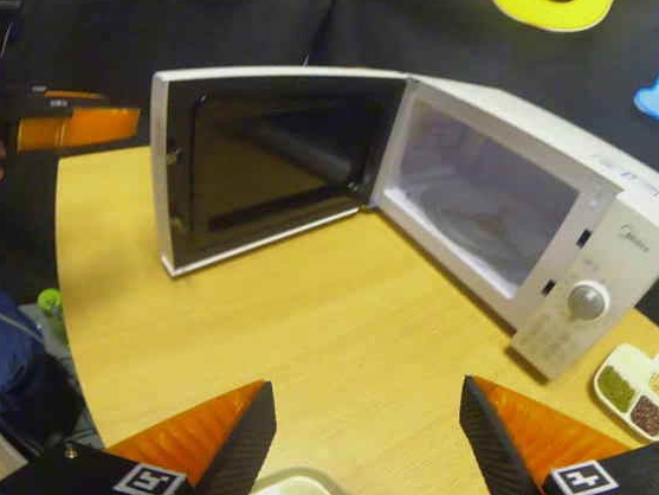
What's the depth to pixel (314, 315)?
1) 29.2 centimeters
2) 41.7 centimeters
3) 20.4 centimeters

2

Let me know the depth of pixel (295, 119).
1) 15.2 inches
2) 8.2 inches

1

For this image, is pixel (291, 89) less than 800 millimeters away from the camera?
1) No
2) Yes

2

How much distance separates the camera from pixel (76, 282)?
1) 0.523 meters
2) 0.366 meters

2

